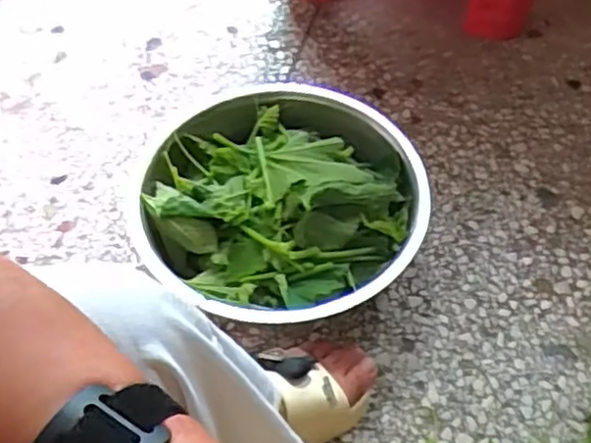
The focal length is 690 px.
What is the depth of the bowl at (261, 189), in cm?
83.1
